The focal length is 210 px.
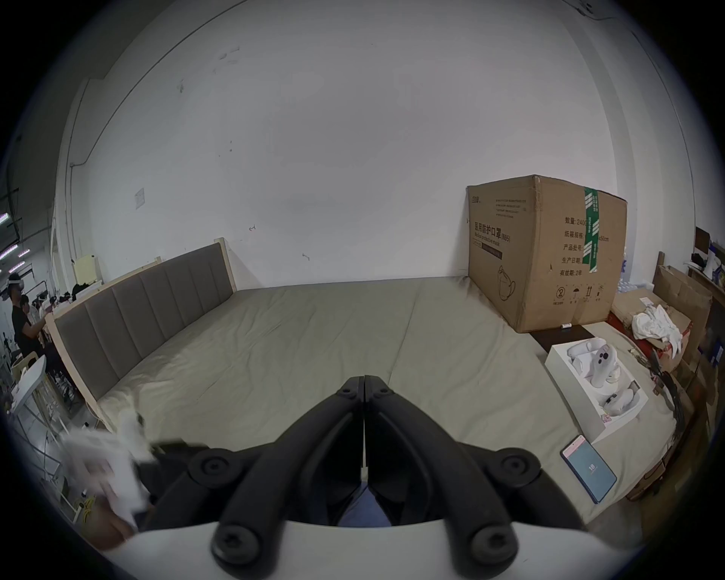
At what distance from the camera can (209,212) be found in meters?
1.168

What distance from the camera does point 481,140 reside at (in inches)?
33.28

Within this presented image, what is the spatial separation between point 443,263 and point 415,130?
740 mm

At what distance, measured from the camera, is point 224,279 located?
1218 millimetres

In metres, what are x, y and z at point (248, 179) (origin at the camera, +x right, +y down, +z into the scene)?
(-0.688, -0.668, 1.070)

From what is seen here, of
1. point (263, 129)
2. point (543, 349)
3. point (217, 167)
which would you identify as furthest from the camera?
point (217, 167)

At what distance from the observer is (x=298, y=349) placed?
64.5 cm

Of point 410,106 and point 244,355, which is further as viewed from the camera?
point 410,106

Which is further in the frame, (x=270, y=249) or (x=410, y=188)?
(x=270, y=249)

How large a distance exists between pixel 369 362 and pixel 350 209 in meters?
0.827

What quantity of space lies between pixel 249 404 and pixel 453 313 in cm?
73.0

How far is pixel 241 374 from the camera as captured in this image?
0.541 metres

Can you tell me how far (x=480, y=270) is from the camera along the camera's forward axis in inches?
36.70

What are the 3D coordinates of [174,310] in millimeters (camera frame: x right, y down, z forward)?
(-953, 104, 812)

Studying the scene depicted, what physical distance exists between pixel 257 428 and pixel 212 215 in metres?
1.393

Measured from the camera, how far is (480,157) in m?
0.884

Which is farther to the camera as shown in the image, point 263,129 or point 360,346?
point 263,129

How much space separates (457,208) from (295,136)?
3.201 ft

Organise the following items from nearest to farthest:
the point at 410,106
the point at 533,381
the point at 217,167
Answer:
the point at 533,381 < the point at 410,106 < the point at 217,167

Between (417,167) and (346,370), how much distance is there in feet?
3.292

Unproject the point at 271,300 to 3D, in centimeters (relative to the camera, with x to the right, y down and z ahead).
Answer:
(-47.9, 5.5, 106.4)

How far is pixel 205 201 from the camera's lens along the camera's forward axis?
44.84 inches

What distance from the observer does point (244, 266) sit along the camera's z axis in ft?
4.221
